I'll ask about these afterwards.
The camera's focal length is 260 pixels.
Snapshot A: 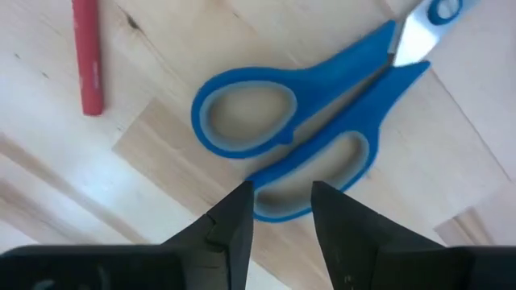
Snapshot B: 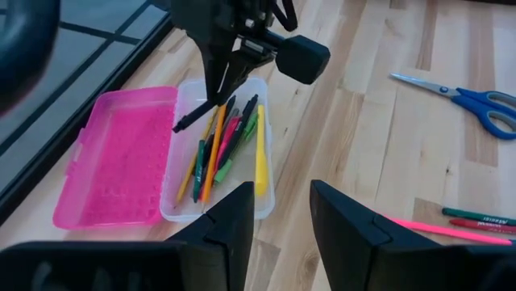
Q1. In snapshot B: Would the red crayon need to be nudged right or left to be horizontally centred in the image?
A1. Left

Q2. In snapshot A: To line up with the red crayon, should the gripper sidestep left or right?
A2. Left

